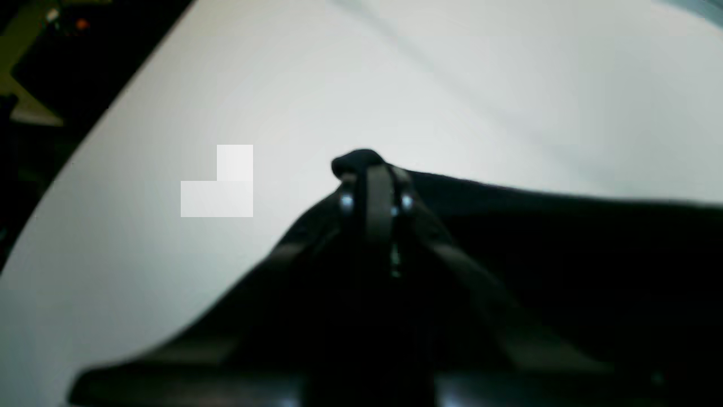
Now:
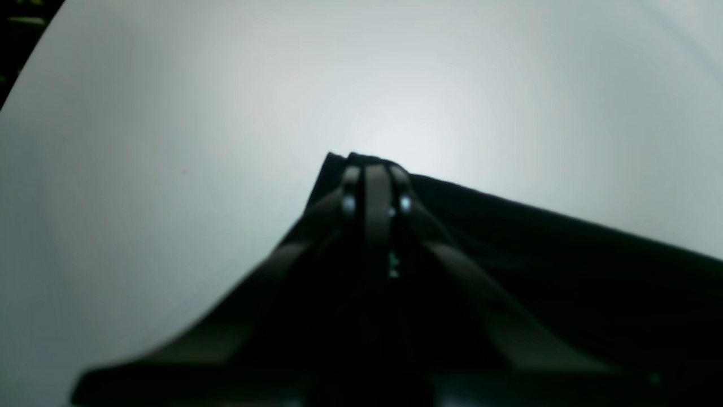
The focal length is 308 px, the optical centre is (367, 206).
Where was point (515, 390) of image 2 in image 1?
on the gripper
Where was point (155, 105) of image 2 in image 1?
[135, 273]
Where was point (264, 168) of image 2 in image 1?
hidden
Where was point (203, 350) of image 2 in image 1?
on the gripper
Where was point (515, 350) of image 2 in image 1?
on the gripper
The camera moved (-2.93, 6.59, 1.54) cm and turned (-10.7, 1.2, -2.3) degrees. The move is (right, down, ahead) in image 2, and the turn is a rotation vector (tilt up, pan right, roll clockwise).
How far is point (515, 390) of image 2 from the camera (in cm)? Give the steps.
Match in image 1: it moves with the camera, so can't triangulate
Depth: about 3.9 cm
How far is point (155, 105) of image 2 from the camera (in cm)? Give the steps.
Match in image 1: (135, 273)
Lens distortion: small
Without the rotation = (135, 273) rotated by (10.7, -1.2, 2.3) degrees = (128, 206)
Parallax in y = 206 - 105 = 101 px
Pixels from centre = 206 - 206 = 0 px
Depth = (focal length * move down - pixels from centre * move ahead) / parallax = (308 * 6.59 - 0 * 1.54) / 101 = (2029.72 - 0) / 101 = 2029.72 / 101 = 20.1 cm
